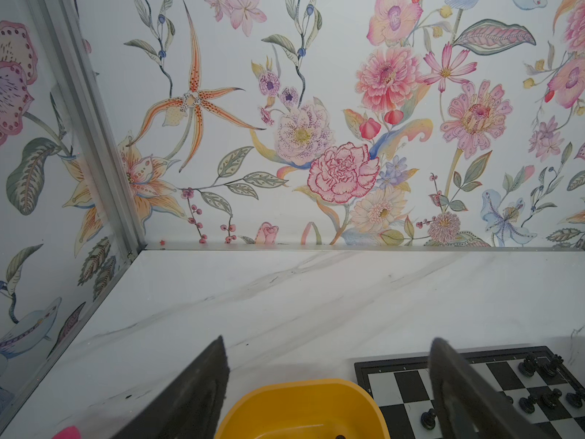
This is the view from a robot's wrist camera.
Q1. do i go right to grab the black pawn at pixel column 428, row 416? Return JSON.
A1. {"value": true}

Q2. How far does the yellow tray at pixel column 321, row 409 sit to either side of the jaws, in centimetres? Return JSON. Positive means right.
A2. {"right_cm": -0.6}

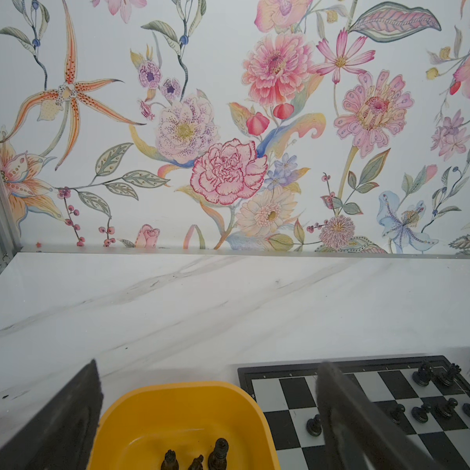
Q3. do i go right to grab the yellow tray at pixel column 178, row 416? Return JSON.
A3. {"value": false}

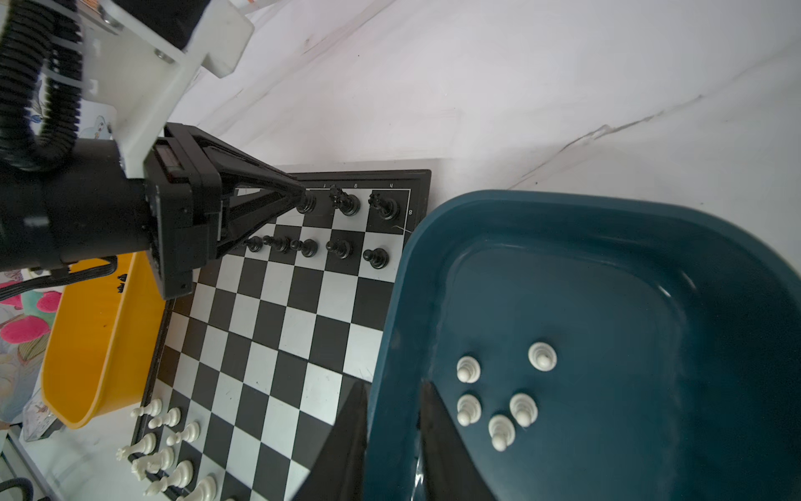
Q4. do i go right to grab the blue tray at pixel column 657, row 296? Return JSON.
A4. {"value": true}

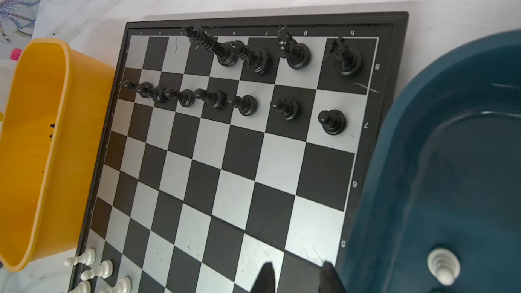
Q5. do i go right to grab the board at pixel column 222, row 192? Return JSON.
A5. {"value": false}

